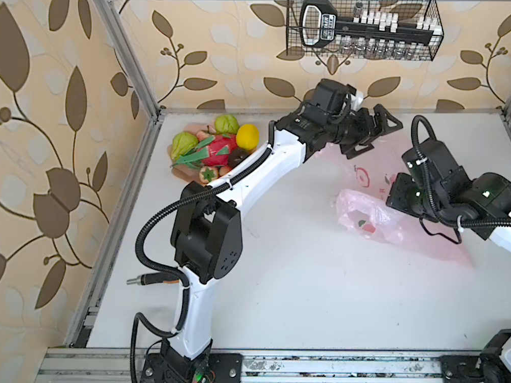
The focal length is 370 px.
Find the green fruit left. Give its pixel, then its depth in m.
(183, 141), 1.039 m
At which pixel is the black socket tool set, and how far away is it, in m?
(372, 31), 0.845 m
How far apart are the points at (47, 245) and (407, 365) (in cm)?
79.7
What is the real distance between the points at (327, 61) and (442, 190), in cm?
66.7
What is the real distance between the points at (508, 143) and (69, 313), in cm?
127.7
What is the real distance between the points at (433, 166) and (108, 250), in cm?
86.9
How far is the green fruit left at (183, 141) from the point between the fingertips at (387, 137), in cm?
56.2
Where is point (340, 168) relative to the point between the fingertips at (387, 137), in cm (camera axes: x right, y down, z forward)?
-9.0, 8.0, 15.7
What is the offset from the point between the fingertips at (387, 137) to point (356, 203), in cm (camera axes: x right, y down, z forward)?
-8.6, 13.0, -13.7
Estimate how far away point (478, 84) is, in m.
1.183
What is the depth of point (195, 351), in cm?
63.7
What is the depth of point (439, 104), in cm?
123.7
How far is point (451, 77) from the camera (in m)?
1.155
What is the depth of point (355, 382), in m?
0.747
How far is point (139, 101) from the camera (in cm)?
120.7
